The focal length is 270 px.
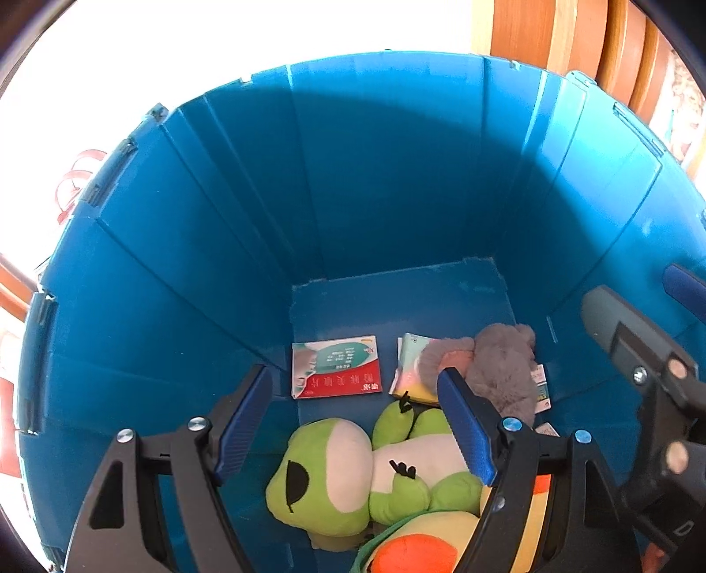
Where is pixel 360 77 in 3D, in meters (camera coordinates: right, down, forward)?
(0.006, -0.173, 0.162)

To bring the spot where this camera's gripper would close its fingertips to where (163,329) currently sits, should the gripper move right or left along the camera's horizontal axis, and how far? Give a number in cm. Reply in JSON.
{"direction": "left", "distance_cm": 12.6}

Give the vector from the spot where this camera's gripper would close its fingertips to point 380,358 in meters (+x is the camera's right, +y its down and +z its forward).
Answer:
(0.035, 0.043, 0.207)

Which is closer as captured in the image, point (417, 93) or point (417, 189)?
point (417, 93)

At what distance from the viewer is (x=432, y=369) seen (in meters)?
0.277

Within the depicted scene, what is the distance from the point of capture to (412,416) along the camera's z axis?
0.274m

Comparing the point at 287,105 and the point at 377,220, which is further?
the point at 377,220

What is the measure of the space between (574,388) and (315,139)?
0.377 m

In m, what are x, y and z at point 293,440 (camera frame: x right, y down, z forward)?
(-0.058, 0.140, 0.234)

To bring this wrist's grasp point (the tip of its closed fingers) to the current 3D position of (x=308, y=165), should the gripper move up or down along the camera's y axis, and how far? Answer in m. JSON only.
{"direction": "up", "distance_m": 0.157}

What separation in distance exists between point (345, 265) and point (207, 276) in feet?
0.639

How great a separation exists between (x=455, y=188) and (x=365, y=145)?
0.114 meters

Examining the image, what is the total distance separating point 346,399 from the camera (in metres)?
0.323

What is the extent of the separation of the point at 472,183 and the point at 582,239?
5.41 inches

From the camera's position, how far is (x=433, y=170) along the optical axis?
0.246m

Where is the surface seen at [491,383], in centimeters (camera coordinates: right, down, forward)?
(14.7, 9.1, 25.1)

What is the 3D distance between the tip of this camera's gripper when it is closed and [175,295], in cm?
13.5

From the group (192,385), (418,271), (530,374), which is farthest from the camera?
(418,271)

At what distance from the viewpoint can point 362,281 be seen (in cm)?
38.5

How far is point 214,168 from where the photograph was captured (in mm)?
209

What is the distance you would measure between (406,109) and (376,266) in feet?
0.722

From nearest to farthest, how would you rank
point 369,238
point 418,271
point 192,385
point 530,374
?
point 192,385 → point 530,374 → point 369,238 → point 418,271

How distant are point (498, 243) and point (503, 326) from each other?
0.461 feet

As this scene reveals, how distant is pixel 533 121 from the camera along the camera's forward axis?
0.189 m

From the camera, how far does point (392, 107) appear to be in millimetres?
187

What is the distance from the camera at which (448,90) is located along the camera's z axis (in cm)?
17.2

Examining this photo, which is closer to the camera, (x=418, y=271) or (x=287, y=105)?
(x=287, y=105)
